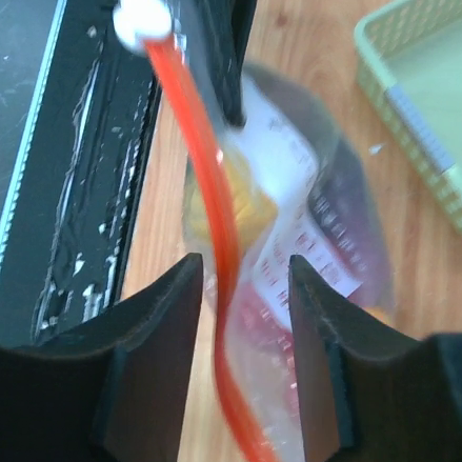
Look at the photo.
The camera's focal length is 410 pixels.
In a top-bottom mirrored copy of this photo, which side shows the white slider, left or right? Left.
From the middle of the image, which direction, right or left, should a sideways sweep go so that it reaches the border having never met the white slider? Right.
